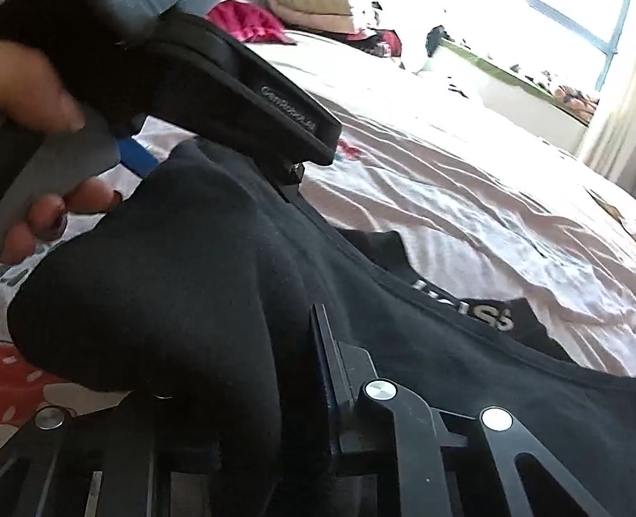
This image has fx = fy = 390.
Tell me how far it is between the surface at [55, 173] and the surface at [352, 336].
164 millimetres.

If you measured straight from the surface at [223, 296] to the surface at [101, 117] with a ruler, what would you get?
91 millimetres.

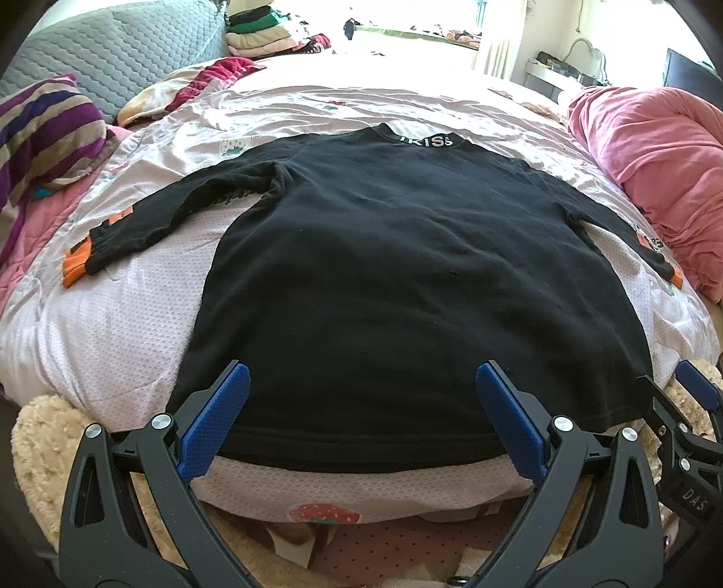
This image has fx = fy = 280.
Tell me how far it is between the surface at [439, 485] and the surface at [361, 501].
53 millimetres.

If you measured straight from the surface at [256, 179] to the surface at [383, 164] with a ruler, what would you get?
172 millimetres.

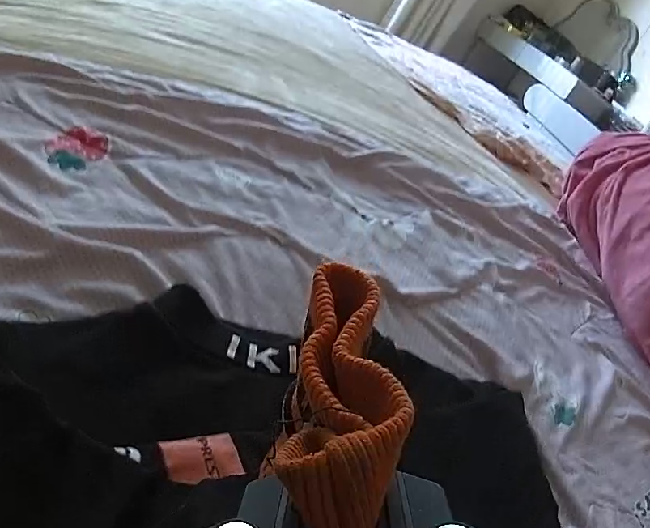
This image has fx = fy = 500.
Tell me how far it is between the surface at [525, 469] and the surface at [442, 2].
2874 millimetres.

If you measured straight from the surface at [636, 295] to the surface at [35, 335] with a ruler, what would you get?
708 millimetres.

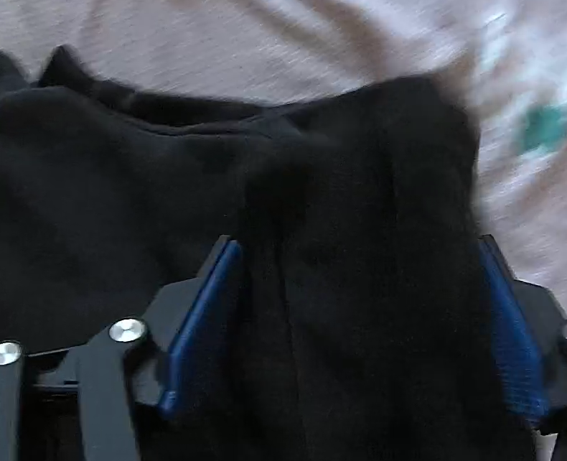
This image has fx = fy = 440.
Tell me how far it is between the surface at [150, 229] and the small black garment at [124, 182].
20 millimetres.

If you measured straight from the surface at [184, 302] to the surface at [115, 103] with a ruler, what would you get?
101 millimetres.

